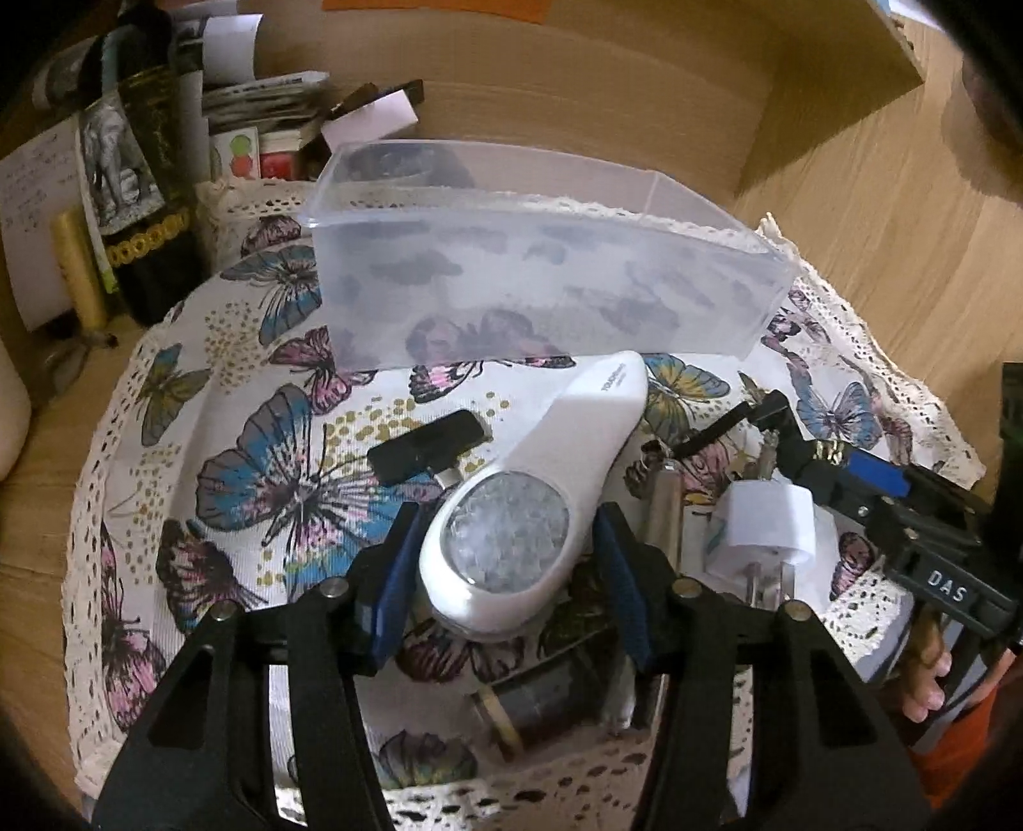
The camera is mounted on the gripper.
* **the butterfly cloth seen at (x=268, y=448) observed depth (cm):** 12.8
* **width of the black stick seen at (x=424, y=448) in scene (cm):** 2.0
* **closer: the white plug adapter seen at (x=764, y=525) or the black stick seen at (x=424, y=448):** white plug adapter
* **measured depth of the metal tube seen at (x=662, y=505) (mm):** 126
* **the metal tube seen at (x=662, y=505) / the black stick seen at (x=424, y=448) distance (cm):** 8.7
